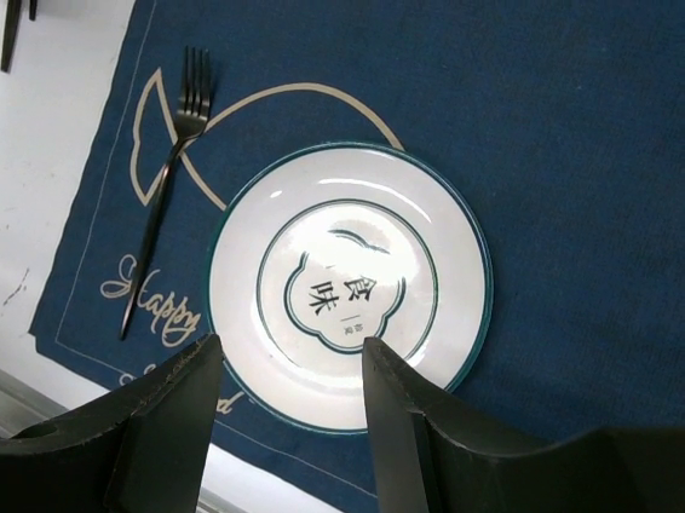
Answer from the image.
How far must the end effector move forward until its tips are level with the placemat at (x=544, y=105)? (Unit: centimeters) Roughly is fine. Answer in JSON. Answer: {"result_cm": 17}
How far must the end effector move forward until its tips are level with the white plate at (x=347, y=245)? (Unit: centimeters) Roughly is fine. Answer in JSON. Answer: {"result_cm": 13}
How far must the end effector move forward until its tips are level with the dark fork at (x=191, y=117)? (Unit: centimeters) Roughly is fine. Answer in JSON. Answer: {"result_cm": 23}
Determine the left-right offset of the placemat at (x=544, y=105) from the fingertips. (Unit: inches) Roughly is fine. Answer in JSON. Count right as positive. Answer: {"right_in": 6}
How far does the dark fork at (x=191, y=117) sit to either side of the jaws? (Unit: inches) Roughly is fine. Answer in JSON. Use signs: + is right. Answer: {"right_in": -3}
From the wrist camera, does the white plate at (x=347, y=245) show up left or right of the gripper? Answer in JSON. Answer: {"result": "right"}
